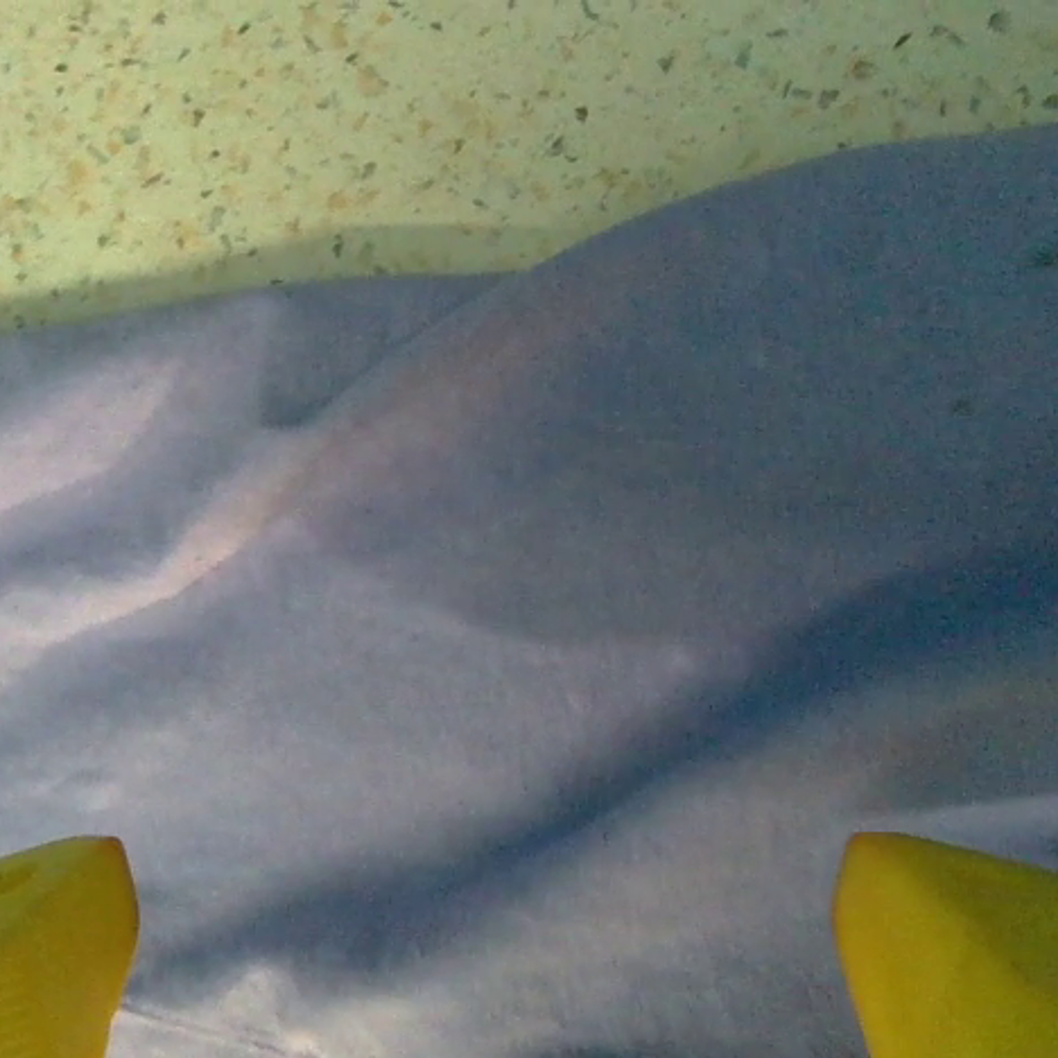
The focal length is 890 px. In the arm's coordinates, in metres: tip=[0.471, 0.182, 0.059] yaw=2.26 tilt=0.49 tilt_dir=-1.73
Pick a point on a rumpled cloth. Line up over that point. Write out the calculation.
Rumpled cloth: at (602, 588)
Spot straight below the gripper: (577, 754)
Error right in the picture: about 0.004 m
Error up in the picture: about 0.025 m
Picture right, in the arm's axes = (cos(yaw), sin(yaw)) = (cos(2.26), sin(2.26)) = (-0.636, 0.772)
Picture up, in the arm's axes = (-sin(yaw), cos(yaw)) = (-0.772, -0.636)
Move = error right * picture right + error up * picture up = 0.004 * (-0.636, 0.772) + 0.025 * (-0.772, -0.636) = (-0.022, -0.013) m
Target = tip + move = (0.471, 0.182) + (-0.022, -0.013) = (0.449, 0.169) m
Length of the move = sqrt((-0.022)^2 + (-0.013)^2) = 0.026 m
Lined up to begin with (within 0.02 m)? 0.026 >= 0.02, so no
